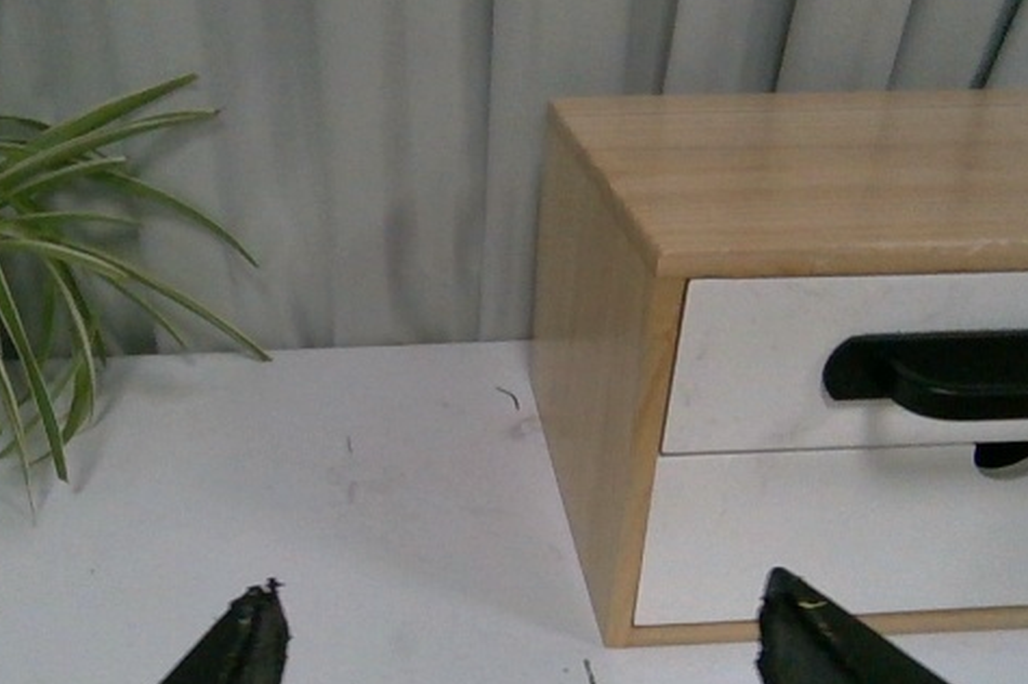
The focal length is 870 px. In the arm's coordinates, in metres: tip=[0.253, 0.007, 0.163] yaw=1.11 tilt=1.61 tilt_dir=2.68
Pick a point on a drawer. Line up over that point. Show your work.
Drawer: pixel (905, 531)
Going straight down, the gripper lands: below the image
Gap right in the image ≈ 0.214 m
Gap up in the image ≈ 0.228 m
Image right, in the arm's axes = (cos(yaw), sin(yaw)) = (cos(1.11), sin(1.11)) = (0.445, 0.896)
Image up, in the arm's axes = (-sin(yaw), cos(yaw)) = (-0.896, 0.445)
Move = gap right × image right + gap up × image up = 0.214 × (0.445, 0.896) + 0.228 × (-0.896, 0.445) = (-0.109, 0.293) m
New position = tip + move = (0.253, 0.007) + (-0.109, 0.293) = (0.144, 0.300) m
Distance to move = √((-0.109)² + 0.293²) = 0.313 m
Lined up already (within 0.02 m)? 0.313 ≥ 0.02, so no
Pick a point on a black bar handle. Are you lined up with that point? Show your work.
Black bar handle: pixel (949, 375)
Going straight down, the gripper lands: below the image
Gap right in the image ≈ 0.188 m
Gap up in the image ≈ 0.201 m
Image right, in the arm's axes = (cos(yaw), sin(yaw)) = (cos(1.11), sin(1.11)) = (0.445, 0.896)
Image up, in the arm's axes = (-sin(yaw), cos(yaw)) = (-0.896, 0.445)
Move = gap right × image right + gap up × image up = 0.188 × (0.445, 0.896) + 0.201 × (-0.896, 0.445) = (-0.096, 0.258) m
New position = tip + move = (0.253, 0.007) + (-0.096, 0.258) = (0.157, 0.265) m
Distance to move = √((-0.096)² + 0.258²) = 0.275 m
Lined up (within 0.02 m)? 0.275 ≥ 0.02, so no
